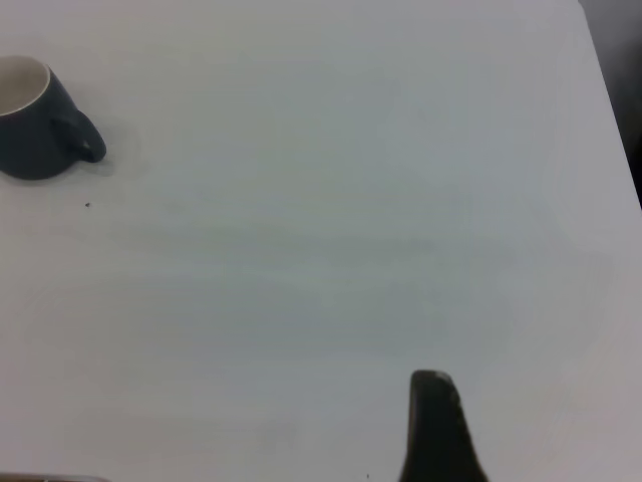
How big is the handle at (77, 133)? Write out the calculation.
Actual size ≈ 5.4 cm
Opposite edges: (64, 114), (97, 161)
Apparent size = √((97 − 64)² + (161 − 114)²) = 57 px
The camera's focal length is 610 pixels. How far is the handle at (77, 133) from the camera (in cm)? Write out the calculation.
Distance from the camera = focal length × actual size / apparent size = 610 × 5.4 / 57 = 57.8 cm
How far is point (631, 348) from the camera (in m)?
0.491
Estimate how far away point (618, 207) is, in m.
0.563
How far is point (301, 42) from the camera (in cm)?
68.6
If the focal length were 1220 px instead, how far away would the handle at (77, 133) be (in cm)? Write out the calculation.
Distance from the camera = focal length × actual size / apparent size = 1220 × 5.4 / 57 = 115.6 cm
